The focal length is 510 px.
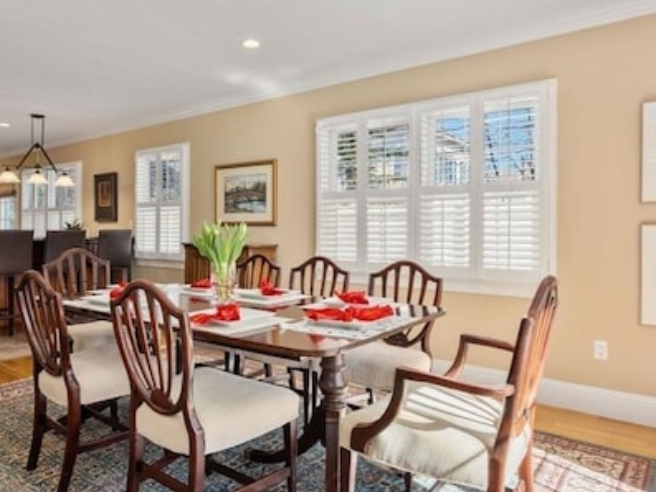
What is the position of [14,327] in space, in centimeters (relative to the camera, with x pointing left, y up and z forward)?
(347, -90, 543)

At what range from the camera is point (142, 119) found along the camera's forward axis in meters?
6.13

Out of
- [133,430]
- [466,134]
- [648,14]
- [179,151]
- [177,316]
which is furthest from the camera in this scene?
[179,151]

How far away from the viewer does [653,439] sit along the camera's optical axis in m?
3.05

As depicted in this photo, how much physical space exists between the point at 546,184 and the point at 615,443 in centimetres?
158

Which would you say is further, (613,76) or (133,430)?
(613,76)

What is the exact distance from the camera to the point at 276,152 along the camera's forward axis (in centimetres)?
491

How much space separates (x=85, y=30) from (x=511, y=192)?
3.13 m

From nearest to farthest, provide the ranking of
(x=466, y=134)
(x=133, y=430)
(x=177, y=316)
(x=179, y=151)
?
(x=177, y=316), (x=133, y=430), (x=466, y=134), (x=179, y=151)

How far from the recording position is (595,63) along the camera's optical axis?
333 centimetres

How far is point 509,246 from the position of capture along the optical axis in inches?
144

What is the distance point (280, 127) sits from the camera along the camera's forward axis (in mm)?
4880

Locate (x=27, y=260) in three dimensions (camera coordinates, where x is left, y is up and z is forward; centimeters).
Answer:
(314, -15, 511)

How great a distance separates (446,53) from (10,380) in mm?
4117

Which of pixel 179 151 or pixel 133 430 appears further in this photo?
pixel 179 151

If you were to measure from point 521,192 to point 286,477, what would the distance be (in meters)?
2.47

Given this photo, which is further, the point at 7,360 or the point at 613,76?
the point at 7,360

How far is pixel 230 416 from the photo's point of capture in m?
1.88

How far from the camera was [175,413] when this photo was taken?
1.80 meters

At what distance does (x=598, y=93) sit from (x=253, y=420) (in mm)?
2891

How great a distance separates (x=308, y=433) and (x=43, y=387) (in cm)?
128

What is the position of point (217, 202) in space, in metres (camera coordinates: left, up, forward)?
(1.22, 0.48, 5.48)

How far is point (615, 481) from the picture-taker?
2.53m
